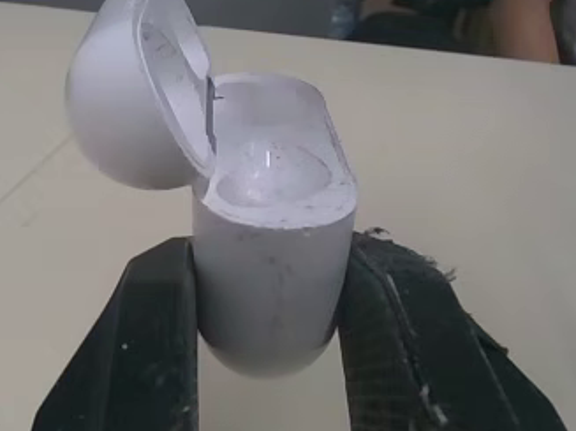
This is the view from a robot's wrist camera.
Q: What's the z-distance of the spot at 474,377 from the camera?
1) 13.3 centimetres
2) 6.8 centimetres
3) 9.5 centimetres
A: 2
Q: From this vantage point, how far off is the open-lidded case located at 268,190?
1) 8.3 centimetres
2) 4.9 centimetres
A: 1
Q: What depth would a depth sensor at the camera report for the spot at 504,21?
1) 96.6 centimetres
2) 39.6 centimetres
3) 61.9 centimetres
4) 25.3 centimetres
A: 1
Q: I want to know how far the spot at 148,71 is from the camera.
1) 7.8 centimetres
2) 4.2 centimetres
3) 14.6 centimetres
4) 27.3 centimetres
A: 1
